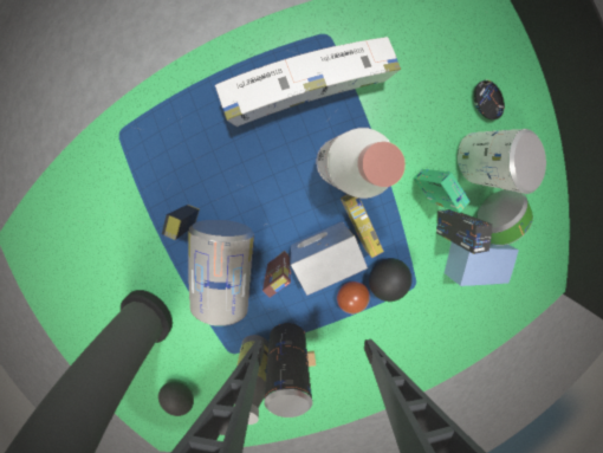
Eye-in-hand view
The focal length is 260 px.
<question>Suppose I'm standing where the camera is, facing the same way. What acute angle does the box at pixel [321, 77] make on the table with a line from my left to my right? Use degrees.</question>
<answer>19</answer>
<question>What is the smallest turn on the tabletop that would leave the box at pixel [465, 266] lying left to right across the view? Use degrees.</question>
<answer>5</answer>
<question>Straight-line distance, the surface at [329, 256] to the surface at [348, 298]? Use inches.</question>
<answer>3</answer>
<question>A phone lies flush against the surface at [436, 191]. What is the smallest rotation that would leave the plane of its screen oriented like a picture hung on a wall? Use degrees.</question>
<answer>0</answer>
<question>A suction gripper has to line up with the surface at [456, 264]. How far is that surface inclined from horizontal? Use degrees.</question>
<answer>90</answer>
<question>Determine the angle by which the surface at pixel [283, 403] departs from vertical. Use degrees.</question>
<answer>90</answer>
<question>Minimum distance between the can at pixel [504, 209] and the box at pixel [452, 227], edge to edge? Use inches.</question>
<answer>1</answer>
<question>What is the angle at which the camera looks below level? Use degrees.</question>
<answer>75</answer>
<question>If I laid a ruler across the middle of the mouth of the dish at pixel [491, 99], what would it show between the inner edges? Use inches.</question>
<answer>2</answer>
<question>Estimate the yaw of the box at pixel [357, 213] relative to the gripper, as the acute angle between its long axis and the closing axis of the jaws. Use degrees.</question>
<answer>61</answer>
